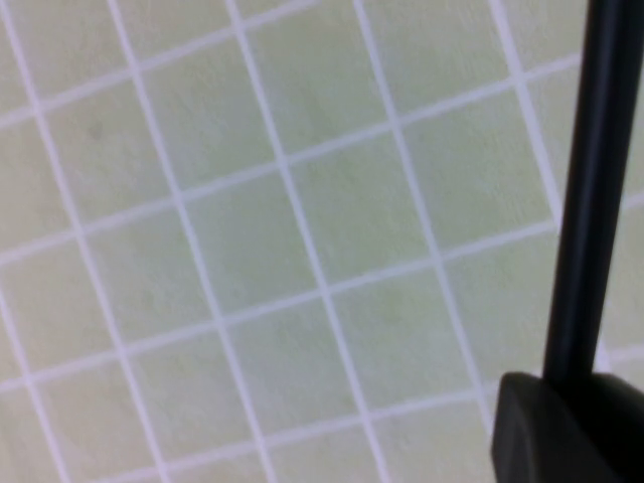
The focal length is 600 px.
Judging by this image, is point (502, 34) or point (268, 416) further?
point (268, 416)

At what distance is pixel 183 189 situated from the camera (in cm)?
21.5

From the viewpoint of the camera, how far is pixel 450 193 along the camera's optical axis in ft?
0.66

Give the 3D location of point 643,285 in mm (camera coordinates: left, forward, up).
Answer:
(-105, 195, -12)

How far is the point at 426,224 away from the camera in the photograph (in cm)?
20.2

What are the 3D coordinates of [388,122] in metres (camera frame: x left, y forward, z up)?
(-0.025, 0.200, 0.042)

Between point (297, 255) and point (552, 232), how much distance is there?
0.276 ft

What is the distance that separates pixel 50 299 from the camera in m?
0.23

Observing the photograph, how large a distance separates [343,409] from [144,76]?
13.6 cm

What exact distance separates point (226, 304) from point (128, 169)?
0.06 metres

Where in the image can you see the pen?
(594,191)

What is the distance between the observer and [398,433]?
0.21 m

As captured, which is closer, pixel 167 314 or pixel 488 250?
pixel 488 250

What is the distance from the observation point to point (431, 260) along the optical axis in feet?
0.67

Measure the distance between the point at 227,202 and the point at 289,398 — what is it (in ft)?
0.24

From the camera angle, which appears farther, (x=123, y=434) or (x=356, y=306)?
(x=123, y=434)

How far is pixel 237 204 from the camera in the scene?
21.2 cm

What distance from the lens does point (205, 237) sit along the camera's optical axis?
0.22 m
